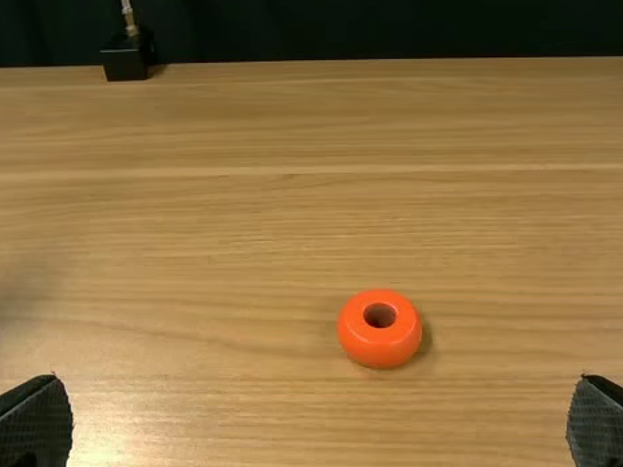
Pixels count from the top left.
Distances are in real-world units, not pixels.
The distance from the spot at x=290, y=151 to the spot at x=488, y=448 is 28.2 centimeters.
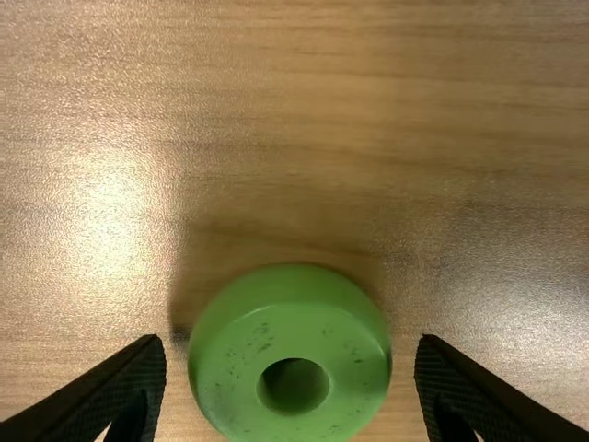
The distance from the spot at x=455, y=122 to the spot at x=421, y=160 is 1.2 centimeters.
